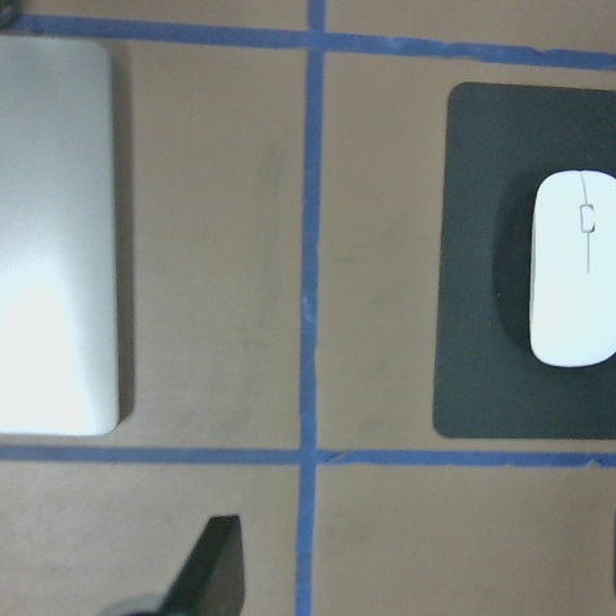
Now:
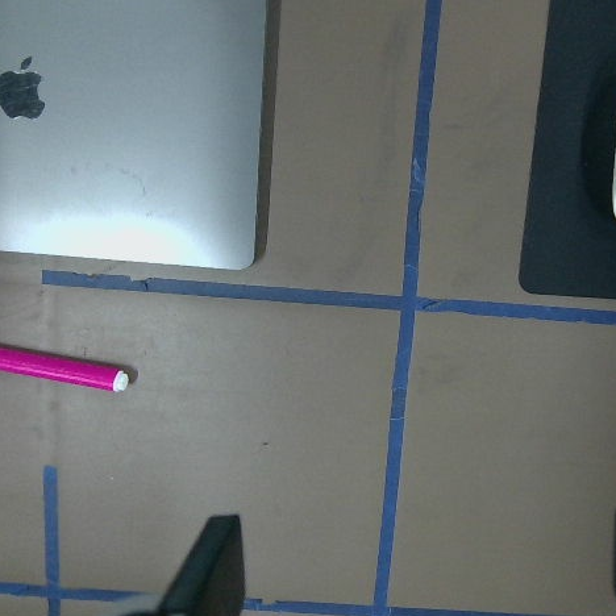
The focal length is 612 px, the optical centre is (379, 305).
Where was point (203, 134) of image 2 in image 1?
[50, 283]
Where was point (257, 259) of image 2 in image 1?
[124, 419]
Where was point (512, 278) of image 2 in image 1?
[425, 423]
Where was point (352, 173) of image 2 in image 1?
[232, 315]
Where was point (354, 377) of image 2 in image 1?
[249, 542]
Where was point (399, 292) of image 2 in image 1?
[296, 445]
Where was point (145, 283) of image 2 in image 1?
out of view
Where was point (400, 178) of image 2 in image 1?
[289, 319]
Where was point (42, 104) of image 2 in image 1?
out of view
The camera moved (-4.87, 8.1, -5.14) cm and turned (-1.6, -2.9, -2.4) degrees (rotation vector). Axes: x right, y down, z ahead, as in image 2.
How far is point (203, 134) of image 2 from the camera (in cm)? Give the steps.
Same point in image 1: (50, 283)
Lens distortion: small
Corrected for the turn = (50, 283) rotated by (1.6, 2.9, 2.4) degrees = (90, 254)
Shift in y = 254 − 134 = 120 px
Pixels from centre = 254 − 305 = -51 px
Depth = (focal length × move down − pixels from centre × move ahead) / shift = (612 × 8.1 − (-51) × (-5.14)) / 120 = (4957.2 − 262.14) / 120 = 4695.06 / 120 = 39.1 cm
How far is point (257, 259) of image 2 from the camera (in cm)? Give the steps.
Same point in image 1: (124, 419)
Lens distortion: small
Corrected for the turn = (124, 419) rotated by (1.6, 2.9, 2.4) degrees = (157, 390)
Shift in y = 390 − 259 = 131 px
Pixels from centre = 390 − 305 = 85 px
Depth = (focal length × move down − pixels from centre × move ahead) / shift = (612 × 8.1 − 85 × (-5.14)) / 131 = (4957.2 − (-436.9)) / 131 = 5394.1 / 131 = 41.2 cm
